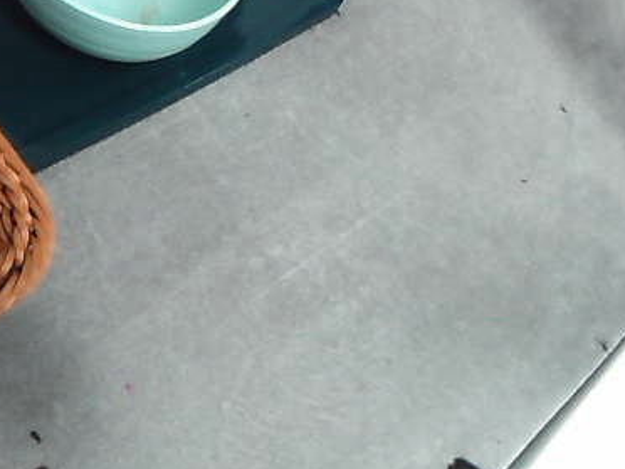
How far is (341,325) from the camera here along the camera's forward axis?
38.0 cm

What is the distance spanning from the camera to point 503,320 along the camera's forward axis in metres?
0.426

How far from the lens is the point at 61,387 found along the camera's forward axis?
0.307 metres

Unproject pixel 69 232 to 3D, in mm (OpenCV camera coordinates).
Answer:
(-109, -1, 337)

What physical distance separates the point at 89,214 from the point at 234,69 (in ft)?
0.399

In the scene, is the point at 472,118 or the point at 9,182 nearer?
the point at 9,182

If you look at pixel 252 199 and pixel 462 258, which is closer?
pixel 252 199

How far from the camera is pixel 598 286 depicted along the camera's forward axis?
18.47 inches

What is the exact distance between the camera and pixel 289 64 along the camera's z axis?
0.435 metres

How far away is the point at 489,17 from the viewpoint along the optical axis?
1.725 ft

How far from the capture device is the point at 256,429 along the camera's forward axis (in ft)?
1.108

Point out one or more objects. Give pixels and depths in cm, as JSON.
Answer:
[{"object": "desk", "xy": [291, 318], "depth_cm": 36.9}]

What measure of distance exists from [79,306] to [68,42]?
4.83 inches

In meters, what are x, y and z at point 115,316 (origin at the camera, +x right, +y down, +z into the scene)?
(-0.087, 0.036, 0.330)

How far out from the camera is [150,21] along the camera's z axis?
1.299 ft

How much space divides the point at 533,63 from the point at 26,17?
32.2 centimetres

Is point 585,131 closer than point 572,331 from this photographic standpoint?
No

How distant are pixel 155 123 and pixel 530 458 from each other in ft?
0.842
